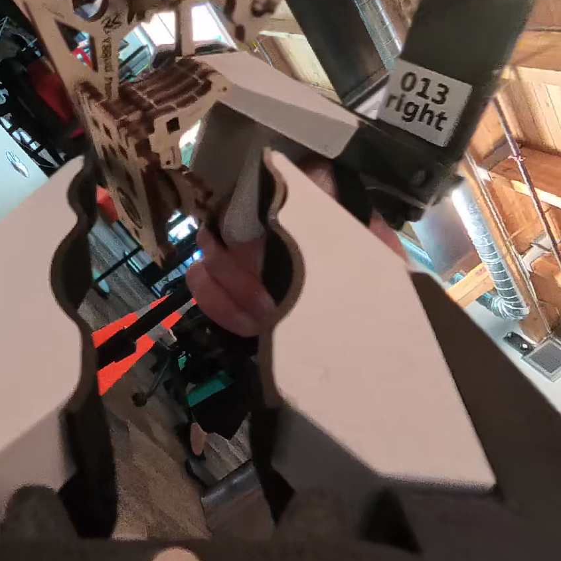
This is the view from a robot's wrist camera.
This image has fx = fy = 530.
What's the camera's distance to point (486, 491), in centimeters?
Looks like 7.0 cm.
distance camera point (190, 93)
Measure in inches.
The camera is 5.0 in from point (190, 93).
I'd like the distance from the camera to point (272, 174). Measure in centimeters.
12.1 cm.
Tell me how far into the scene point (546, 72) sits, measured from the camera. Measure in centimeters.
Approximately 362.1 cm.
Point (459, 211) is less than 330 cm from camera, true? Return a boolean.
False
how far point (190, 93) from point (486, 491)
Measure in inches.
Straight line: 4.0 in.
